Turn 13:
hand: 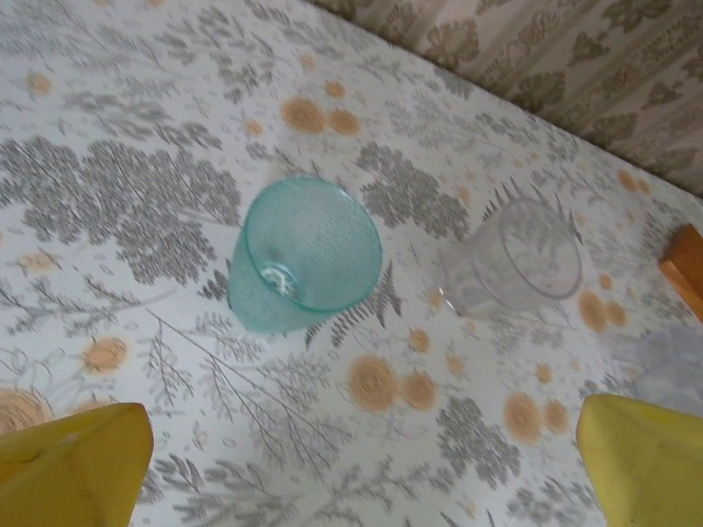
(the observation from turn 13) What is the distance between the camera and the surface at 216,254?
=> 299 mm
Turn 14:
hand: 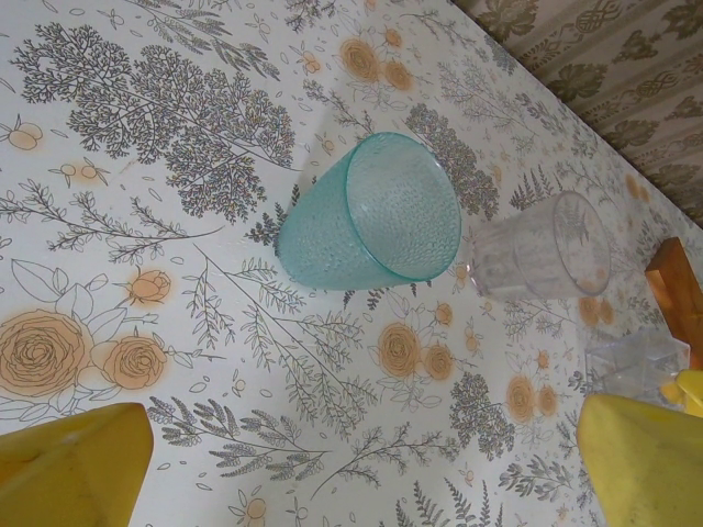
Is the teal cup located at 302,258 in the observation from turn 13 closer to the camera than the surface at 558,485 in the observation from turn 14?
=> yes
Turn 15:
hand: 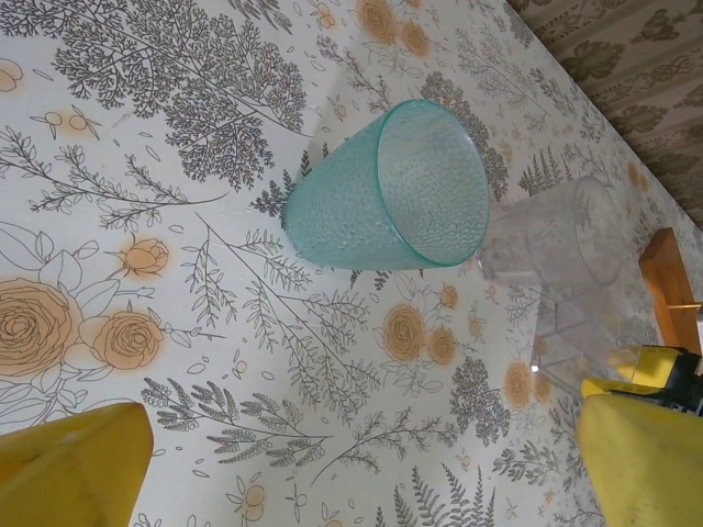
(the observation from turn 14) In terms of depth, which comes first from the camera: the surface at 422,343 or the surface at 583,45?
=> the surface at 422,343
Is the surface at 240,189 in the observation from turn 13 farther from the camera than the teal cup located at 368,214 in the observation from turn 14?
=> yes
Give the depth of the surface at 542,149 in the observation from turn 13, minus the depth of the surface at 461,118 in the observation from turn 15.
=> 169 mm
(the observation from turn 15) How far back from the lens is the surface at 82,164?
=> 192 mm
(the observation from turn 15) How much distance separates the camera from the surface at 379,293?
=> 293 mm
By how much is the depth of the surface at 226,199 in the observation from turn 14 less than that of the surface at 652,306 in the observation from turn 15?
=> 346 mm
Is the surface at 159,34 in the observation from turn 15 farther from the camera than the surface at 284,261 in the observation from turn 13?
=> no
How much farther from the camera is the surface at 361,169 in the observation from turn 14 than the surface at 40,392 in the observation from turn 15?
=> 77 mm
